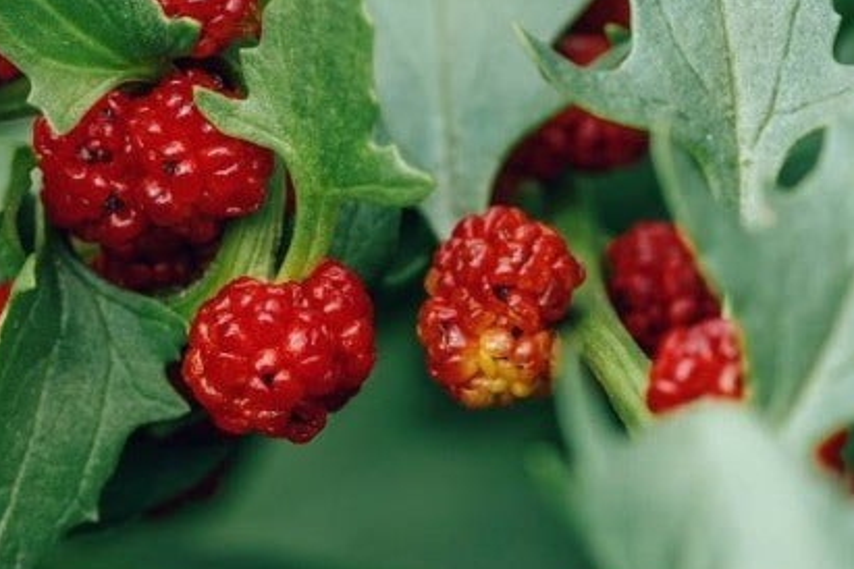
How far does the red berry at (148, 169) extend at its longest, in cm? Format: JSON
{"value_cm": 1.4}

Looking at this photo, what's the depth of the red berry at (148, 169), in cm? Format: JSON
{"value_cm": 21.3}

